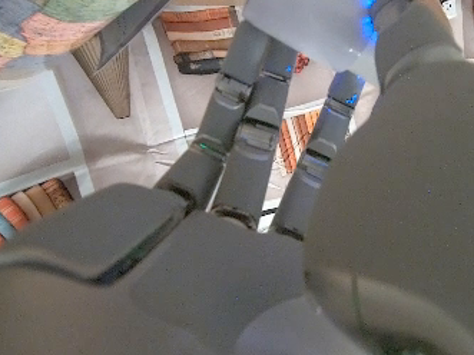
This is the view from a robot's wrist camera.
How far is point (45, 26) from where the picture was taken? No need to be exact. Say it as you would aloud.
two hundred fifty-three millimetres

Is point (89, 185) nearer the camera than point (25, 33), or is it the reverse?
point (25, 33)

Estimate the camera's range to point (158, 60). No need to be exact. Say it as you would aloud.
five hundred sixty-two millimetres

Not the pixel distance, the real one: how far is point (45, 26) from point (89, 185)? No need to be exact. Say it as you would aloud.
three hundred twenty-six millimetres

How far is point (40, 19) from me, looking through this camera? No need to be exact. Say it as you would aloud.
two hundred forty-four millimetres

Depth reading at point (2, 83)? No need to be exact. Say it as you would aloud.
three hundred ninety-seven millimetres

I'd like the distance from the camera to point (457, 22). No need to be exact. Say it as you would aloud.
seven hundred eleven millimetres

